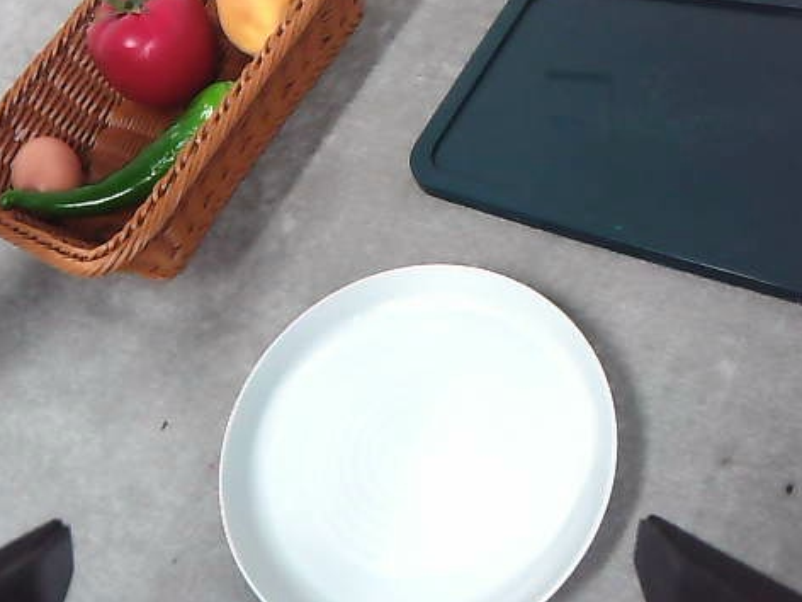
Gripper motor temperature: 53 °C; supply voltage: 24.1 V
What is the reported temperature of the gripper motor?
53 °C
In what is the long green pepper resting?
The long green pepper is resting in a brown woven basket.
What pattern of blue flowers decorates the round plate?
The round plate has no blue flowers, as it is plain white.
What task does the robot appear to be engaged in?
The robot appears to be handling food items, possibly to move them between the containers in view, although its gripper is holding nothing visible at present.
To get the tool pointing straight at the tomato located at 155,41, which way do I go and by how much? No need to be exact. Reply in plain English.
Needs 12 centimetres to the left and 8 centimetres up to point at the tomato located at 155,41.
